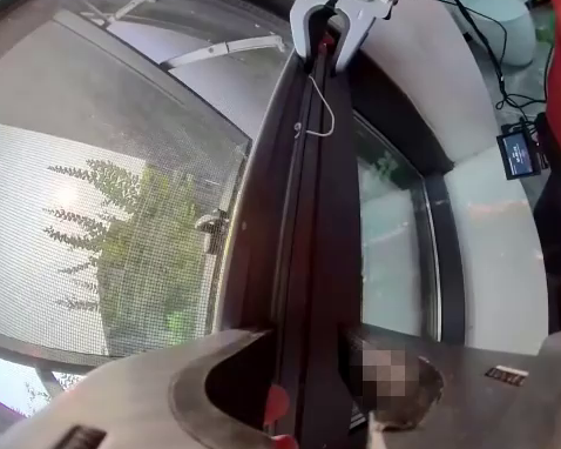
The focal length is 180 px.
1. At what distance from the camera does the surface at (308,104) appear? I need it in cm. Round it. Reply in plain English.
15 cm.
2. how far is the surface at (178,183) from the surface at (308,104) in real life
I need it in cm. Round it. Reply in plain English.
About 40 cm apart.
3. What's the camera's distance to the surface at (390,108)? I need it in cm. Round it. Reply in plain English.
Depth: 40 cm.
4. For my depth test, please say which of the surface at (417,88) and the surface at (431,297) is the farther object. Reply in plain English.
The surface at (431,297) lies farther out.
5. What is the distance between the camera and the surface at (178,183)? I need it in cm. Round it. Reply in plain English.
43 cm from the camera.
